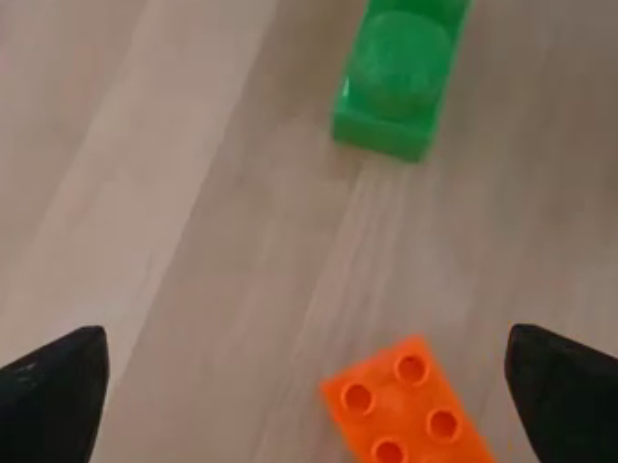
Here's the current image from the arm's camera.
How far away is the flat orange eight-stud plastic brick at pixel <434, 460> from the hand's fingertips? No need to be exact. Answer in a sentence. Measured at the fingertips, my distance to the flat orange eight-stud plastic brick at pixel <434, 460> is 0.06 m.
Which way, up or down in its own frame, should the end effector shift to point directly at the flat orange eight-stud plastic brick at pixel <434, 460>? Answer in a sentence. In the gripper frame, the vertical direction toward the flat orange eight-stud plastic brick at pixel <434, 460> is down.
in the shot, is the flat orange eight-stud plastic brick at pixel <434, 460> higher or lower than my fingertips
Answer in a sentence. The flat orange eight-stud plastic brick at pixel <434, 460> is lower in the shot.
